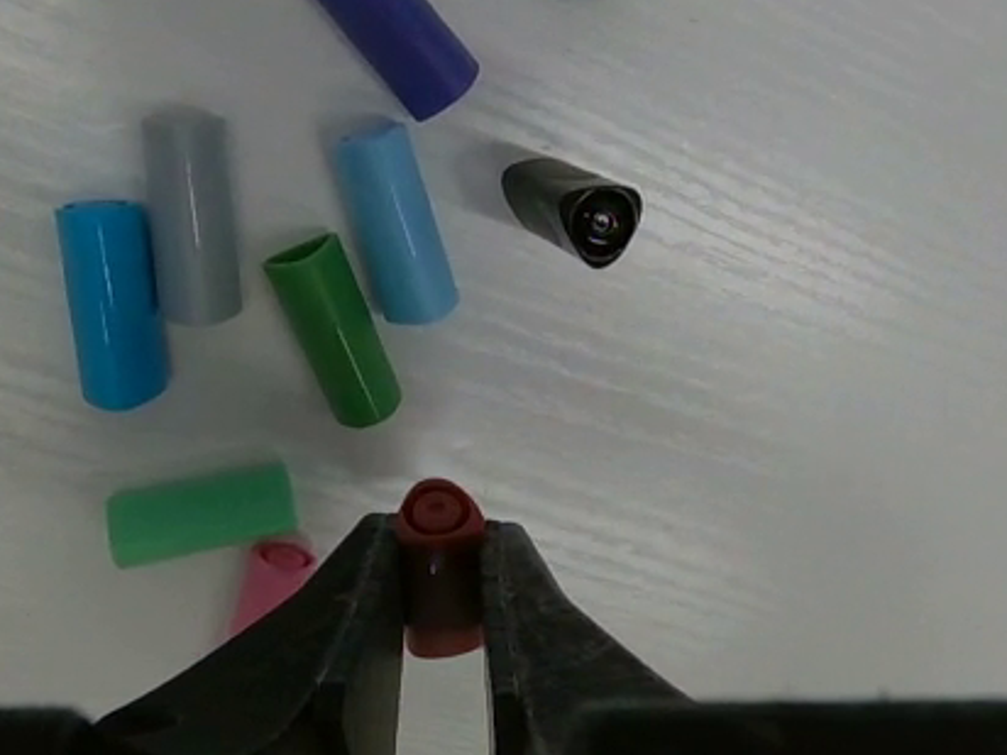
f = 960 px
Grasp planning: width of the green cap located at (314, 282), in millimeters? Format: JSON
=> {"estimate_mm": 12}
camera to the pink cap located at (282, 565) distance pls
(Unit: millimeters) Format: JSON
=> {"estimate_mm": 169}
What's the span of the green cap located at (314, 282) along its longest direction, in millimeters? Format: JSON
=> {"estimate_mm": 31}
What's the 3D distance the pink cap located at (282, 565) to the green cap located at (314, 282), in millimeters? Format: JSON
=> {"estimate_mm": 52}
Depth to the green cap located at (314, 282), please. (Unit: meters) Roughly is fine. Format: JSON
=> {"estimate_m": 0.15}
